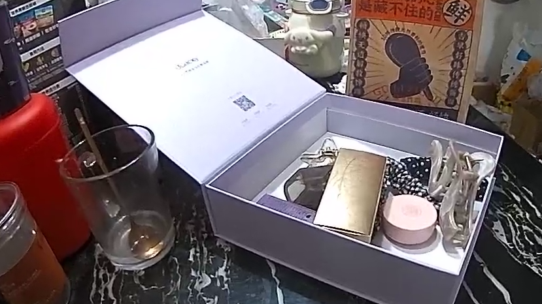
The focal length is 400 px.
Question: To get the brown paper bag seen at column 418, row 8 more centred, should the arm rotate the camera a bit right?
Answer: yes

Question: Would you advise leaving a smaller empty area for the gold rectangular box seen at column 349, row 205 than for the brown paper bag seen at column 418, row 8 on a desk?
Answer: yes

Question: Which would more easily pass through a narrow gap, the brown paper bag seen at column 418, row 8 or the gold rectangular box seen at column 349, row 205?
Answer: the gold rectangular box

